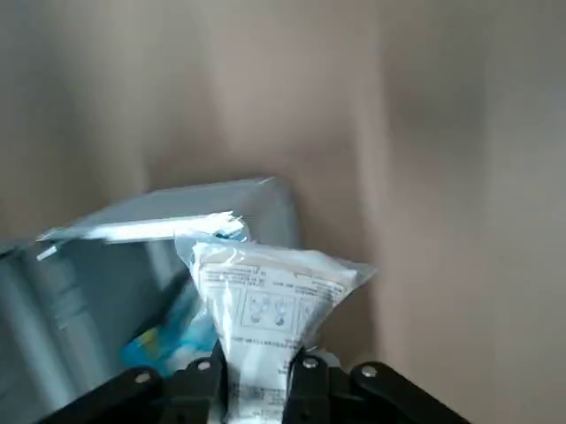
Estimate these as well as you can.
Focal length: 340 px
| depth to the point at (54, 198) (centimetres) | 37.4 |
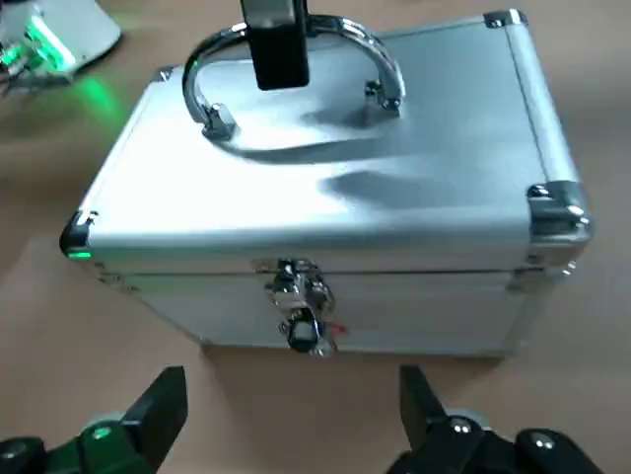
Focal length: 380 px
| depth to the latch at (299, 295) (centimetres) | 18.6 |
